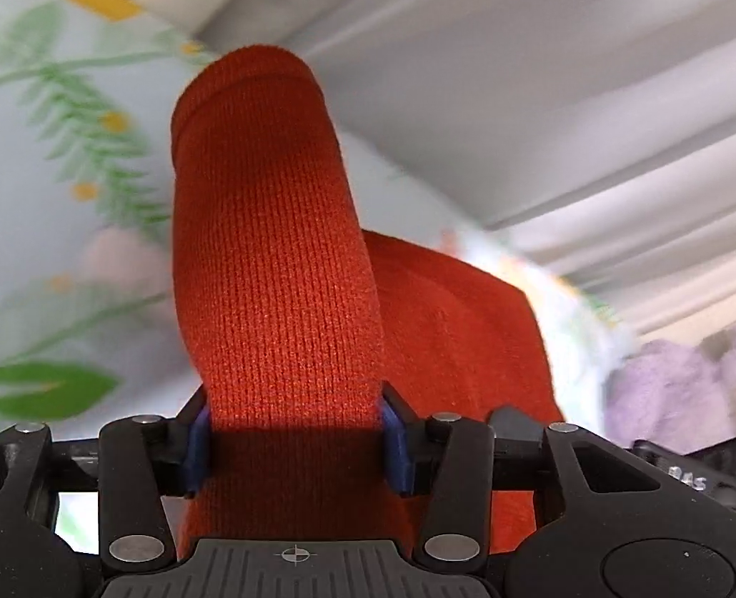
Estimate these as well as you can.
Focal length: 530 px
the depth at the surface at (156, 87)?
A: 14.6 centimeters B: 26.2 centimeters
B: 26.2 centimeters
What's the camera depth reading for the surface at (519, 246)?
A: 37.1 centimeters B: 116.2 centimeters C: 65.6 centimeters D: 21.0 centimeters
C: 65.6 centimeters
How far off is the purple plush toy at (707, 379) from the surface at (156, 87)?
A: 123.5 centimeters B: 45.6 centimeters C: 75.1 centimeters
C: 75.1 centimeters
Identify the one closer to the camera: the surface at (381, 72) or the red knit garment at (278, 257).
A: the red knit garment at (278, 257) B: the surface at (381, 72)
A: the red knit garment at (278, 257)
Give me the range from the camera to the purple plush toy at (707, 379).
A: 64.2 centimeters B: 141.1 centimeters C: 310.0 centimeters D: 29.2 centimeters
A: 64.2 centimeters
For my depth test, please say which of the surface at (345, 66) and the surface at (564, 278) is the farther object.
A: the surface at (564, 278) B: the surface at (345, 66)
A: the surface at (564, 278)
Which is more close to camera, the surface at (111, 256) or the surface at (564, 354)?
A: the surface at (564, 354) B: the surface at (111, 256)
B: the surface at (111, 256)
